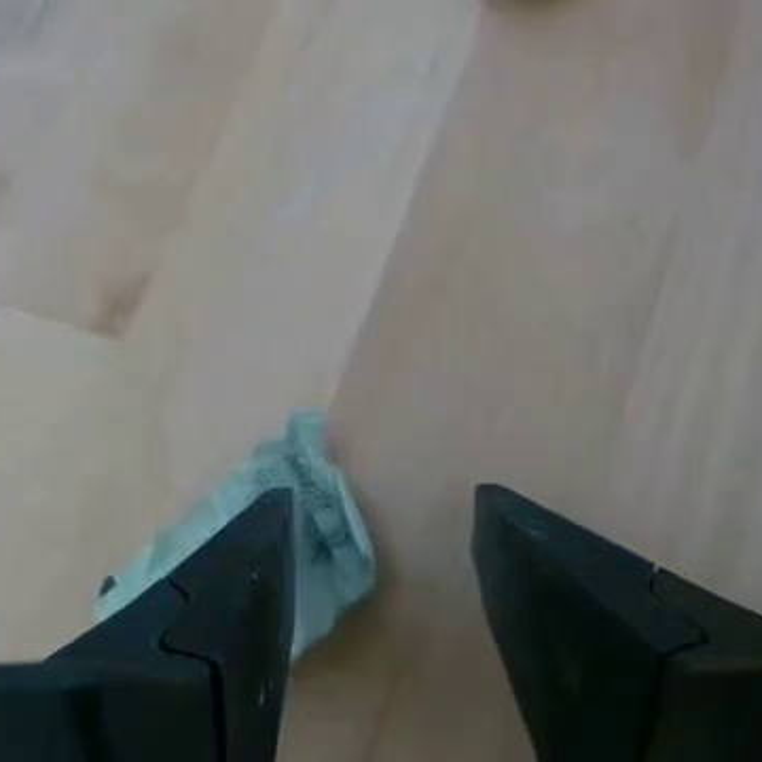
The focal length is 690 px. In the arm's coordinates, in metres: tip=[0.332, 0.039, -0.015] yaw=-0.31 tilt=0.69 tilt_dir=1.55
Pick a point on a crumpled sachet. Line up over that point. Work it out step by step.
Crumpled sachet: at (331, 555)
Where the gripper would land: (380, 507)
Offset right in the picture ≈ -0.007 m
Offset up in the picture ≈ -0.008 m
Picture right, in the arm's axes = (cos(yaw), sin(yaw)) = (cos(-0.31), sin(-0.31)) = (0.952, -0.305)
Picture up, in the arm's axes = (-sin(yaw), cos(yaw)) = (0.305, 0.952)
Move = offset right · picture right + offset up · picture up = -0.007 · (0.952, -0.305) + (-0.008) · (0.305, 0.952) = (-0.009, -0.005) m
Goal = tip + move = (0.332, 0.039) + (-0.009, -0.005) = (0.323, 0.034) m
Distance to move = √((-0.009)² + (-0.005)²) = 0.010 m
Lined up before the move (within 0.02 m)? 0.010 < 0.02, so yes
